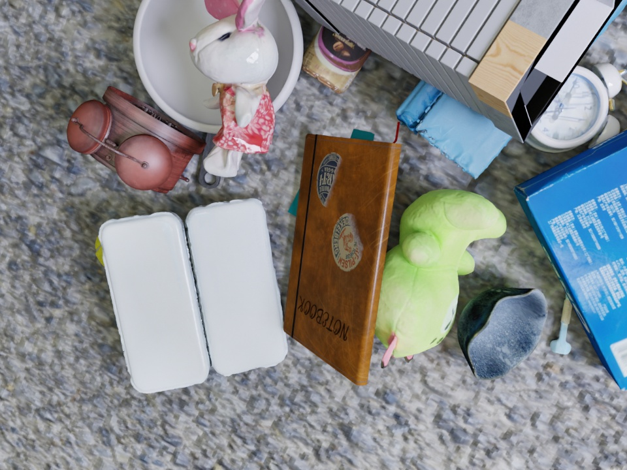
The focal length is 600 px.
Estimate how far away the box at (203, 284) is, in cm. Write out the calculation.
Endpoints: (164, 212), (194, 385)
Real span ≈ 20.2 cm
Span in pixels = √((194 - 164)² + (385 - 212)²) = 176 px
Depth = focal length × real span / span in pixels = 600 × 20.2 / 176 = 68.9 cm
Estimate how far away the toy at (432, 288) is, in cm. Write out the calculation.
Endpoints: (478, 194), (382, 366)
Real span ≈ 20.3 cm
Span in pixels = √((478 - 382)² + (366 - 194)²) = 197 px
Depth = focal length × real span / span in pixels = 600 × 20.3 / 197 = 61.8 cm
